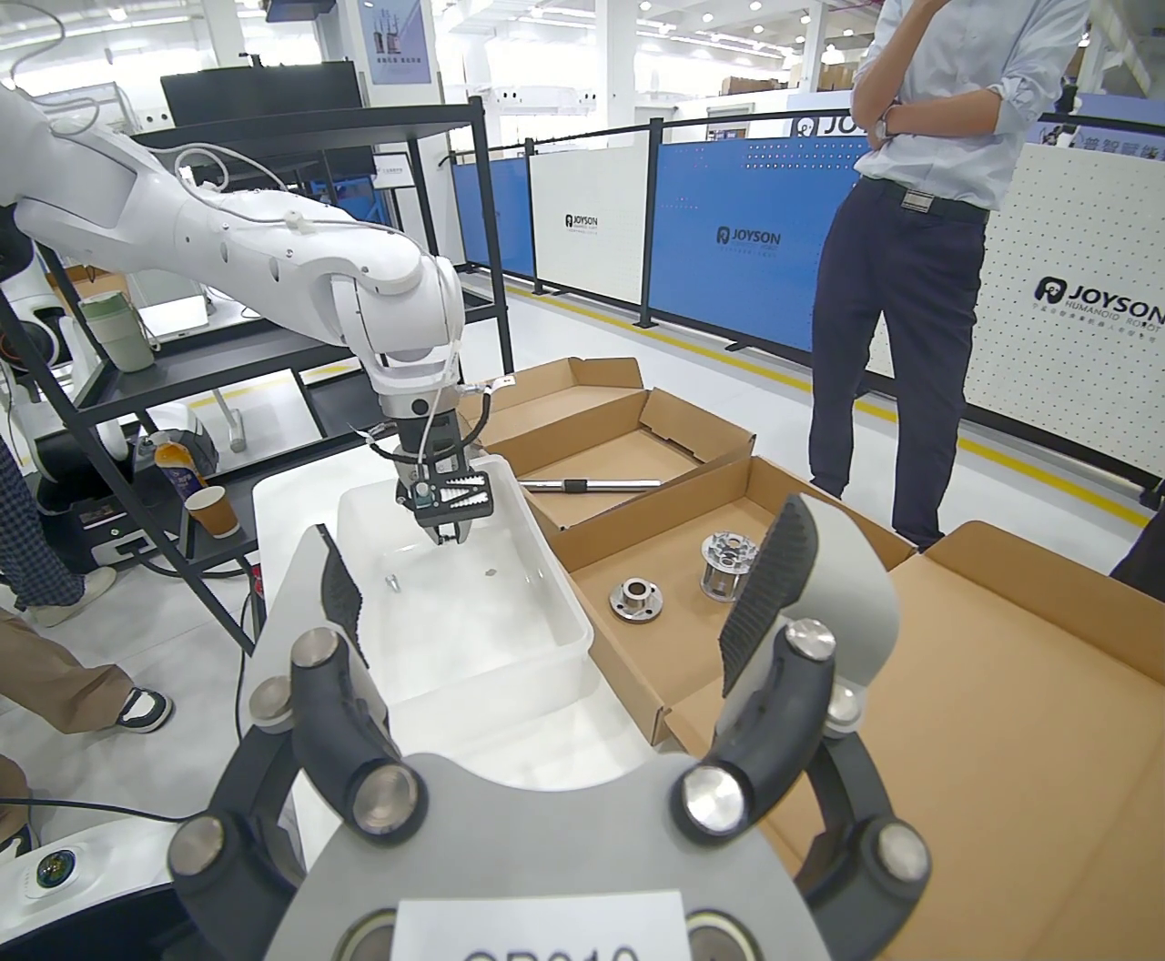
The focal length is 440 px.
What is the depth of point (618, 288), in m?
2.985
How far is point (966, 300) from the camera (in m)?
0.828
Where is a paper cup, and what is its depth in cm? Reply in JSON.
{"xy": [207, 505], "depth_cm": 87.1}
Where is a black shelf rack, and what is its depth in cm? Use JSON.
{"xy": [237, 351], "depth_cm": 81.1}
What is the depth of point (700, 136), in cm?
224.4
